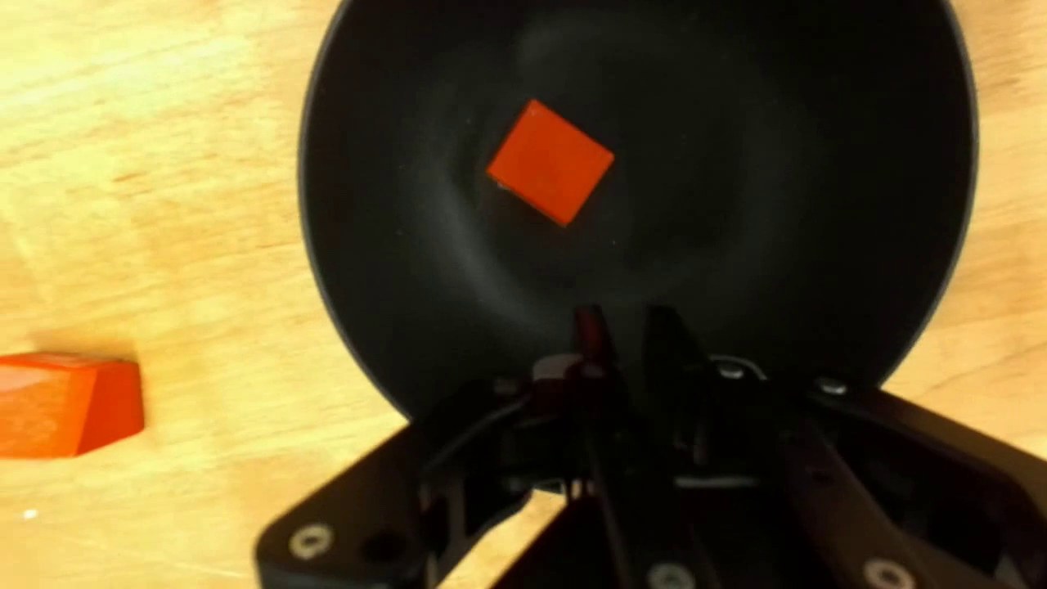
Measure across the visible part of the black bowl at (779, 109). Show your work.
Physical size ≈ 16.4 cm
Opposite edges: (303, 207), (970, 207)
Apparent size = 970 − 303 = 667 px
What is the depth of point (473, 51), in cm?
18.6
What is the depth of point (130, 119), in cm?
20.9
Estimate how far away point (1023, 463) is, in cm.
9.8
